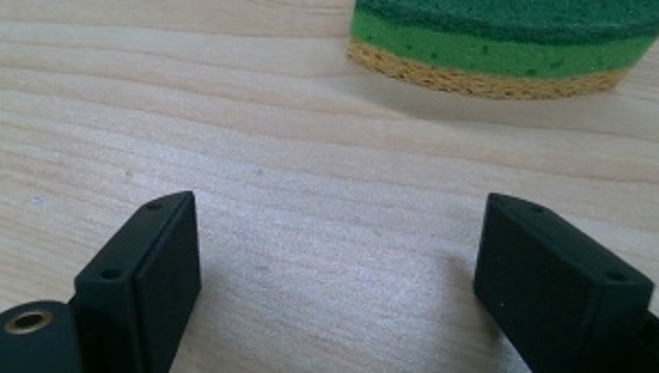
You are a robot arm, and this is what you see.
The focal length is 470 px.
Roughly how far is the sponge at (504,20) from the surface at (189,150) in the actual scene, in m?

0.086 metres

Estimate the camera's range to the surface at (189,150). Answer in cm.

12.5 centimetres

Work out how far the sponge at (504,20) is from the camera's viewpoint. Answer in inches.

4.7 inches

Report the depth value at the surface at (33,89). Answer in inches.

5.2 inches

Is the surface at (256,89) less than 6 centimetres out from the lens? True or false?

false

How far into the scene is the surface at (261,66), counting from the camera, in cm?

14.2 centimetres

